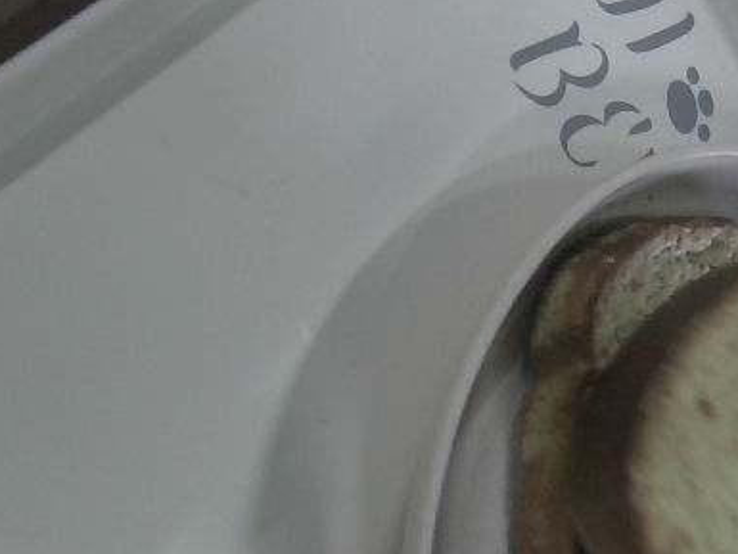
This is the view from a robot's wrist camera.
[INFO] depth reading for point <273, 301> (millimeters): 178
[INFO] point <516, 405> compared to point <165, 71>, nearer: point <165, 71>
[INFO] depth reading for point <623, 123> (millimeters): 232
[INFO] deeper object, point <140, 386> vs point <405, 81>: point <405, 81>
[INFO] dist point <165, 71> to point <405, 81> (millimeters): 55
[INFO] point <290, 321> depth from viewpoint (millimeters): 179
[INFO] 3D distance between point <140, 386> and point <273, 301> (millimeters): 30
